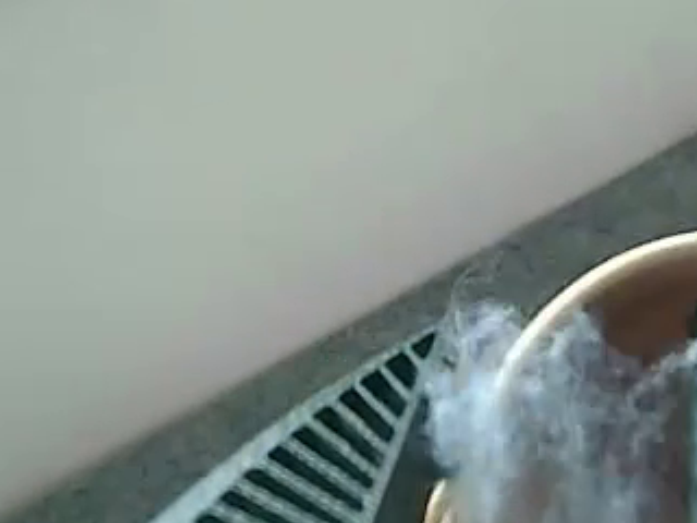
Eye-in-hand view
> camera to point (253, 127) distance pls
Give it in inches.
About 15.1 inches from the camera.
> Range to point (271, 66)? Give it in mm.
About 371 millimeters from the camera.
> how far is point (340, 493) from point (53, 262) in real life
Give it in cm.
Best guess: 29.5 centimeters.
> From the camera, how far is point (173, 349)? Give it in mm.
Roughly 432 millimeters.
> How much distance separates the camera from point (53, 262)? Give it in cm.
It's 38.0 centimeters away.
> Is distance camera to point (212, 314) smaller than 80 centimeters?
yes
